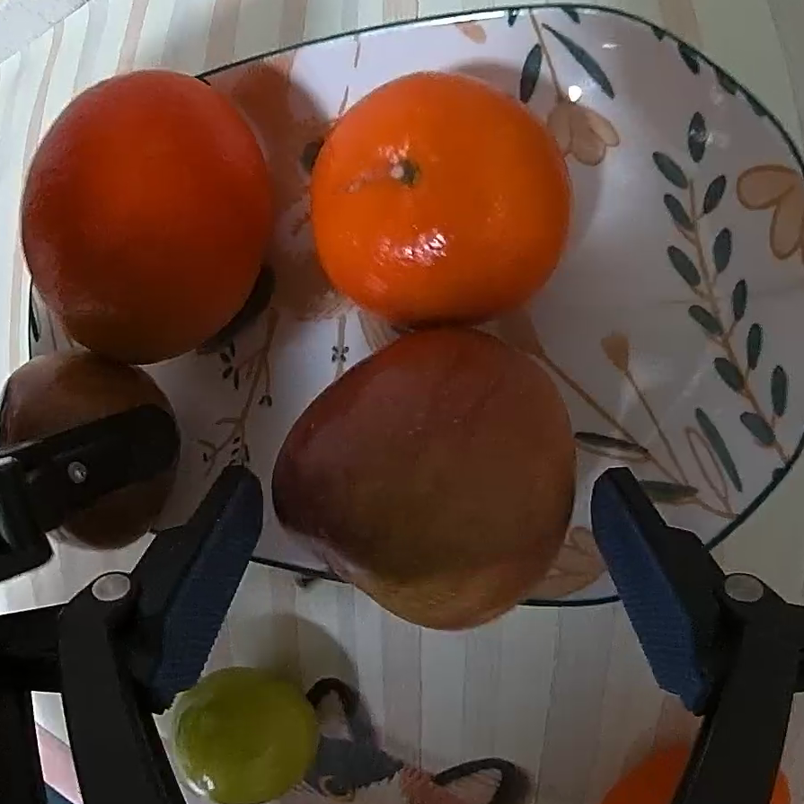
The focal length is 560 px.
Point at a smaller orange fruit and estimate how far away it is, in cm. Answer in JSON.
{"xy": [440, 196], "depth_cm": 10.9}
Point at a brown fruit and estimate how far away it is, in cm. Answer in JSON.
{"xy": [426, 472], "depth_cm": 9.2}
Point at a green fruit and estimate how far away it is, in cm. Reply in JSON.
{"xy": [246, 731], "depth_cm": 13.8}
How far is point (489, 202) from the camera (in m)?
0.108
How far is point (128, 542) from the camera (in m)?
0.147
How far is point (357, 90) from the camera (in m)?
0.158
